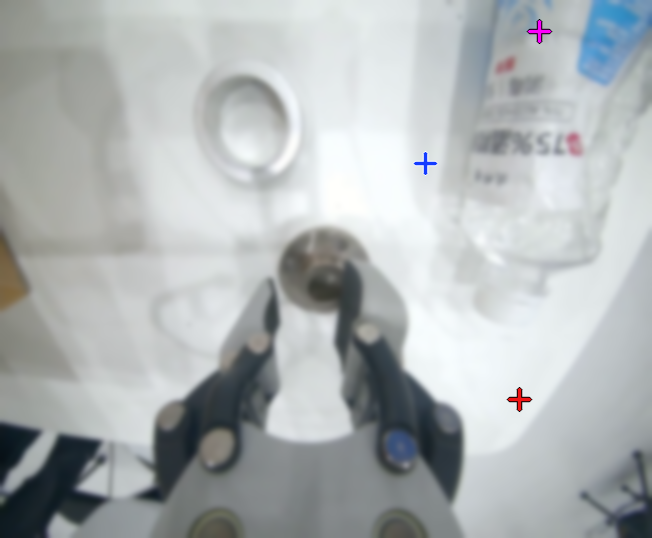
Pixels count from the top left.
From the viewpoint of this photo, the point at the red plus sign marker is 21 cm away.
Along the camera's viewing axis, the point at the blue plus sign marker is 13 cm out.
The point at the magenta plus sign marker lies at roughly 6 cm from the camera.
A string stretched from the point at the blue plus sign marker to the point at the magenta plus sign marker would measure 7 cm.
